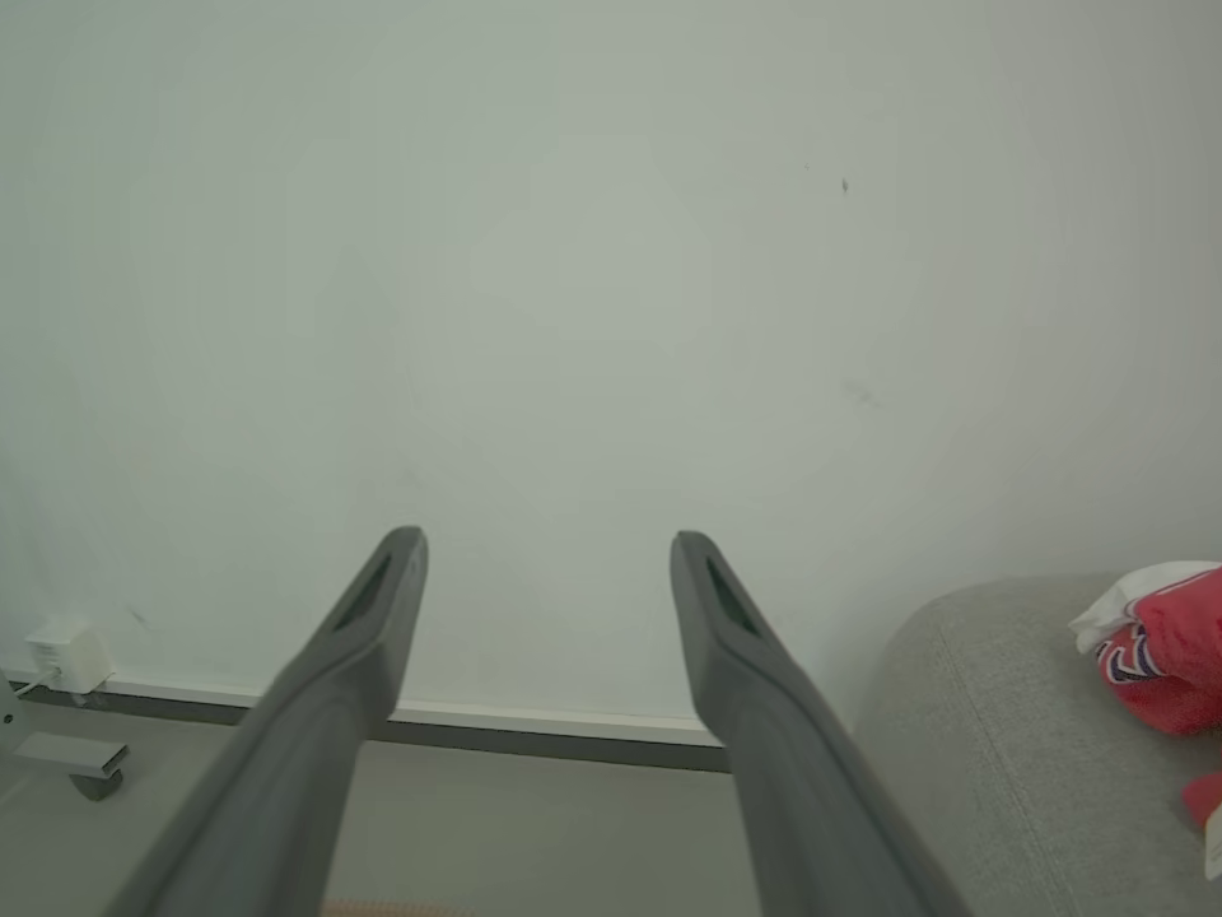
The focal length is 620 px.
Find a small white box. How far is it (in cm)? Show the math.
Location: (69, 651)
Edge pixels: (52, 619), (86, 692)
Apparent size = √((86 - 52)² + (692 - 619)²) = 81 px
True size ≈ 11.8 cm
Depth = focal length · true size / apparent size = 620 · 11.8 / 81 = 90.3 cm
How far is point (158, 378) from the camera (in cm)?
67.7
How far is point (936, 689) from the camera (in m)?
0.37
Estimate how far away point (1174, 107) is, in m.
0.38
